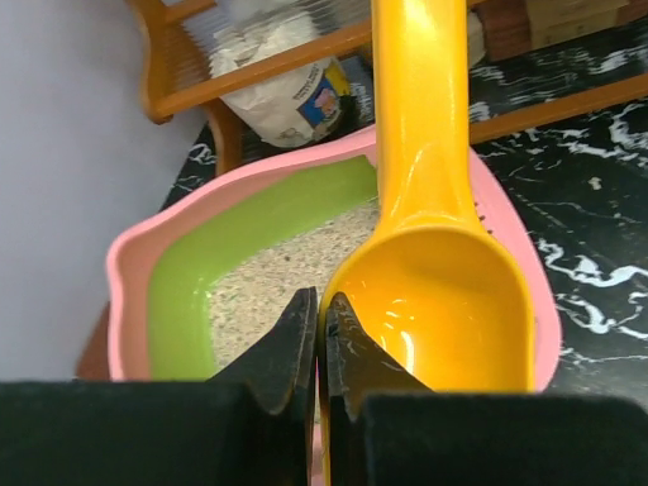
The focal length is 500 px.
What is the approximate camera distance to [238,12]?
48.1cm

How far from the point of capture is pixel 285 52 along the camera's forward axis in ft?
1.464

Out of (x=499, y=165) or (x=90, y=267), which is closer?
(x=499, y=165)

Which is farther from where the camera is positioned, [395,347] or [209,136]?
[209,136]

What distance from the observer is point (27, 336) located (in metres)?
0.545

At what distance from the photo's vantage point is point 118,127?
571mm

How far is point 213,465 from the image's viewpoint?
0.103 ft

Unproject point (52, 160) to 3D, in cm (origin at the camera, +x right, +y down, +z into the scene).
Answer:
(-28.5, -8.7, 51.5)

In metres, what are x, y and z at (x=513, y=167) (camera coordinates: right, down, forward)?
(0.188, -0.075, 0.487)

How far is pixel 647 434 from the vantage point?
32mm

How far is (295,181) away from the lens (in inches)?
18.54

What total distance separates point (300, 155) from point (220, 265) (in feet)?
0.602

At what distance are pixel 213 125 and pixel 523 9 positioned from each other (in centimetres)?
35.4

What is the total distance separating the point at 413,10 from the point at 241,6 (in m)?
0.413

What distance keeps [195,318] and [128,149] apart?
22.0cm

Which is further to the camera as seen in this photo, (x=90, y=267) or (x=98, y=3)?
(x=90, y=267)

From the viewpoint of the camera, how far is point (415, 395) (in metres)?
0.033

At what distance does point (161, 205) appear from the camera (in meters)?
0.656

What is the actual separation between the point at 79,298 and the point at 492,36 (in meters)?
0.547

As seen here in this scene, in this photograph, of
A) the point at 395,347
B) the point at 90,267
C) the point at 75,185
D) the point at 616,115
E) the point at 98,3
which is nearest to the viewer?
the point at 395,347

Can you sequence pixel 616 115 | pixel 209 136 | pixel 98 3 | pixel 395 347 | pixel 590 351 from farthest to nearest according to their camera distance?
pixel 209 136
pixel 98 3
pixel 616 115
pixel 590 351
pixel 395 347

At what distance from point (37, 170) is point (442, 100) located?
50.4 cm

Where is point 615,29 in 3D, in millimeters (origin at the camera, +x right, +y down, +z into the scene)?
(297, -217, 494)
